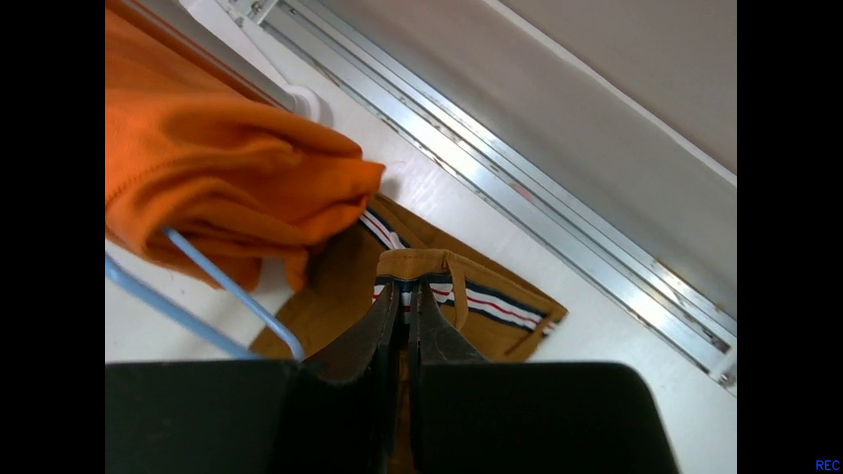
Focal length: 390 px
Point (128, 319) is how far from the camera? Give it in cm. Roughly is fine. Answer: 40cm.
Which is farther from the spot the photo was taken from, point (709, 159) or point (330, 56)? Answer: Point (330, 56).
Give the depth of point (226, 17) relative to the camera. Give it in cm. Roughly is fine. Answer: 42cm.
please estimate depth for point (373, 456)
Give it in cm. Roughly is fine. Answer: 7cm.
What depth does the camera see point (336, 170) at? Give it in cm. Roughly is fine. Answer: 31cm.
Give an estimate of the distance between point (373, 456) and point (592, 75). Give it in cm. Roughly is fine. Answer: 23cm.
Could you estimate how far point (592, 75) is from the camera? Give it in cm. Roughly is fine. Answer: 22cm.
